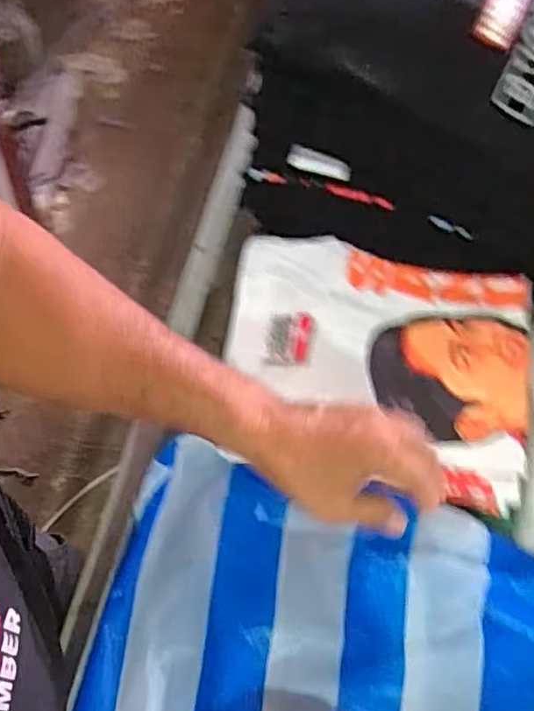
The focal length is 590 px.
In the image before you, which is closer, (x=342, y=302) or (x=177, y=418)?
(x=177, y=418)

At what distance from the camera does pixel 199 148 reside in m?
1.95

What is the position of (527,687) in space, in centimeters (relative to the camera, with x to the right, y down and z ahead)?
(22.2, 28.1, 46.2)

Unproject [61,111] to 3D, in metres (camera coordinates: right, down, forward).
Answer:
(-0.612, -0.670, 1.964)

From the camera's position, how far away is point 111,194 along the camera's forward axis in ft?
6.52

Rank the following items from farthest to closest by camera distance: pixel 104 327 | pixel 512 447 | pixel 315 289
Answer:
pixel 315 289 > pixel 512 447 > pixel 104 327

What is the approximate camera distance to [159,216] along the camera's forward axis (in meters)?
2.00

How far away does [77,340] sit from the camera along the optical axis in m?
0.39

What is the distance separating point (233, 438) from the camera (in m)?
0.41

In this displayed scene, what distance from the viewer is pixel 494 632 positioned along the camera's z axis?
477 mm

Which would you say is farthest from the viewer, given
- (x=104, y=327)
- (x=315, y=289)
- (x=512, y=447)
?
(x=315, y=289)

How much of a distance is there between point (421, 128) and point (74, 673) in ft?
1.76

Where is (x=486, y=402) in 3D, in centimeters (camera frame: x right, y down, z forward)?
(19.8, 5.1, 56.5)

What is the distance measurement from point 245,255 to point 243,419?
0.879 feet

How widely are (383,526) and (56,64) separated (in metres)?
1.97

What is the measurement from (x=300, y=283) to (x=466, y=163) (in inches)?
6.64

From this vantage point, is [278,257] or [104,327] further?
[278,257]

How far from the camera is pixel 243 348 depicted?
22.32 inches

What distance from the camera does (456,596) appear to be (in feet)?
1.55

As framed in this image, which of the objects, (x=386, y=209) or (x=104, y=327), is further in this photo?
(x=386, y=209)

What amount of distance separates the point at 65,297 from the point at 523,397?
41.5cm

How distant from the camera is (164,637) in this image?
44.5 cm

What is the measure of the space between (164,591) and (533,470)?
35.0 cm
